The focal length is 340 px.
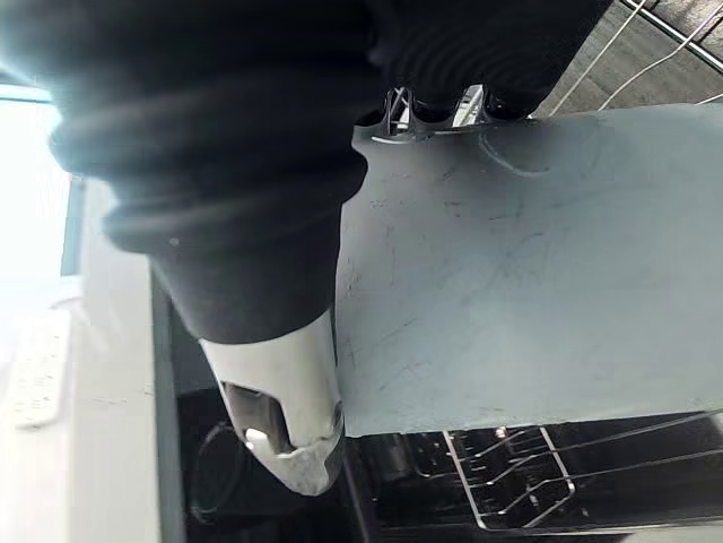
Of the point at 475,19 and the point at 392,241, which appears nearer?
the point at 475,19

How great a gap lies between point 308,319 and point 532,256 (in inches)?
2.43

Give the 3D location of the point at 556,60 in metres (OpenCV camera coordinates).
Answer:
(0.052, -0.057, 0.086)

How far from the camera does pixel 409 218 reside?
9.2 centimetres

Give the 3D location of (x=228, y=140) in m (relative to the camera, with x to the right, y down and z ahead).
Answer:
(-0.020, -0.023, 0.054)

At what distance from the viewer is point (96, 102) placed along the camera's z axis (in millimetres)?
49

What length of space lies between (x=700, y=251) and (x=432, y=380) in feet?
0.299

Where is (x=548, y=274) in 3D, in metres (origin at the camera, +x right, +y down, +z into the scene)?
(0.052, -0.003, 0.090)

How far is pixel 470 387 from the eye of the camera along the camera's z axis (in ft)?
0.260

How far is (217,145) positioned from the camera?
0.174 ft

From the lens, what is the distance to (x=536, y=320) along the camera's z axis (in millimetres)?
86

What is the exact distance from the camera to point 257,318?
0.236ft

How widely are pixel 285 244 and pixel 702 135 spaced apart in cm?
13.2

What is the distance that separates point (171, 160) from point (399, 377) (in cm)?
6.3

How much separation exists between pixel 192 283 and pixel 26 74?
0.039 meters

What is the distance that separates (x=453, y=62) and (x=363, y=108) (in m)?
0.033

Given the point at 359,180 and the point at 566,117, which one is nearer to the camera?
the point at 359,180

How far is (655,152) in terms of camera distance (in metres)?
0.101

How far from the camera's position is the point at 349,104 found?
0.207ft

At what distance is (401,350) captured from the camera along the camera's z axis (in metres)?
0.082

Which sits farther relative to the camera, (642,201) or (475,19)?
(642,201)
